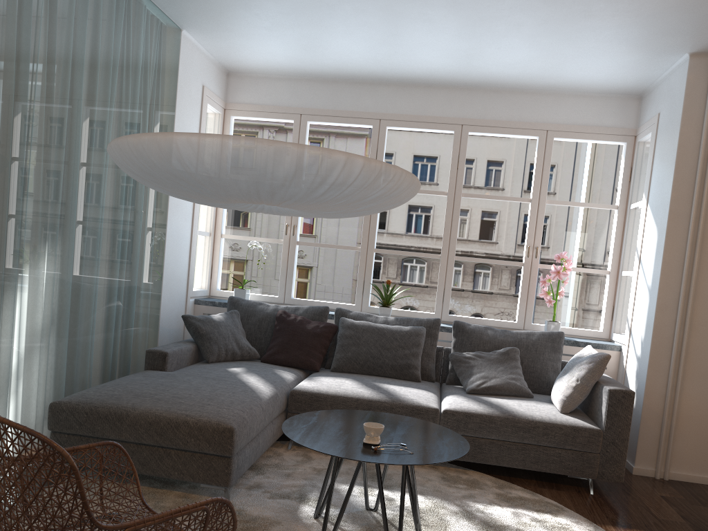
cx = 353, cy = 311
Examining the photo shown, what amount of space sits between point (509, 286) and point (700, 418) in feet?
178

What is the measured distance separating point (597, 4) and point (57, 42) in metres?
2.89

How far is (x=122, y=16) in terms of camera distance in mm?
3640

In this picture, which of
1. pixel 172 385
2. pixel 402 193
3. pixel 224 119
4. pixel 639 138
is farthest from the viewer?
pixel 224 119

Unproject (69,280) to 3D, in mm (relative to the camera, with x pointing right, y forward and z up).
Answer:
(-1582, 3400, 173)

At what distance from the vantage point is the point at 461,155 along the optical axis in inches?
201

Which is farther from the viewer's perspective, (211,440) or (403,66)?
(403,66)

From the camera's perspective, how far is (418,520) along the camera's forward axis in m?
2.80

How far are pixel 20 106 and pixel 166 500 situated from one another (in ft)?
6.52

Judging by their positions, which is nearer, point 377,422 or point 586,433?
point 377,422

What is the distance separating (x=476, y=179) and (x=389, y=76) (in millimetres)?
55376

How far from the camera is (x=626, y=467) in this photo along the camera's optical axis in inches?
168

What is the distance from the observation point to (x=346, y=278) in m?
61.5

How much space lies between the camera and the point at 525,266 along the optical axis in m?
5.08

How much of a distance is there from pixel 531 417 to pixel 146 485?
2215 millimetres

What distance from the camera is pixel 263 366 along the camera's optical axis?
14.3 ft

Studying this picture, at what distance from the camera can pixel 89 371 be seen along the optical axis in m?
3.70

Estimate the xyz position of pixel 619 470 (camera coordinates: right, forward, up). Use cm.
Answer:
(156, 361, -94)

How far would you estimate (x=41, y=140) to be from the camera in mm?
3046

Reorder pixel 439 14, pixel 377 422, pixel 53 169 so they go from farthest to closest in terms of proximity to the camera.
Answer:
pixel 439 14, pixel 53 169, pixel 377 422

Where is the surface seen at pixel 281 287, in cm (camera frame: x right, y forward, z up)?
(-64, 538, 21)

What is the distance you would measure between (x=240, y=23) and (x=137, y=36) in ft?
2.37

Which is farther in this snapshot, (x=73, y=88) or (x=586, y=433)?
(x=586, y=433)
